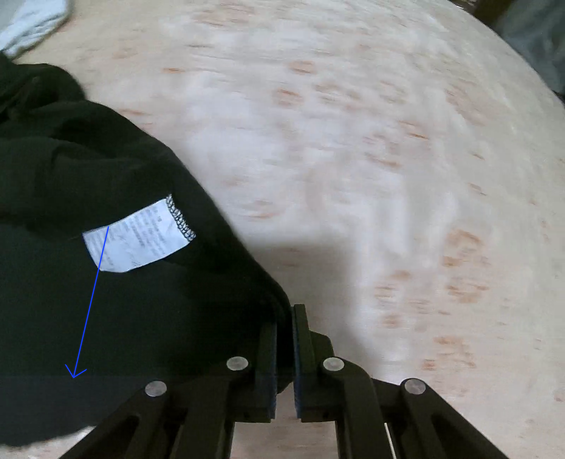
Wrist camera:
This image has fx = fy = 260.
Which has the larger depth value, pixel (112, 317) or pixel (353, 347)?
Pixel (353, 347) sits farther back.
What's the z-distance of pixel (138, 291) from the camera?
Looks like 9.1 centimetres.
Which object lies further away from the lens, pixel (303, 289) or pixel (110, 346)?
I think pixel (303, 289).
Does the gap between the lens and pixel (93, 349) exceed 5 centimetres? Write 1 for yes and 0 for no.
1
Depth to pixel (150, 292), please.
Estimated at 9.2 centimetres.
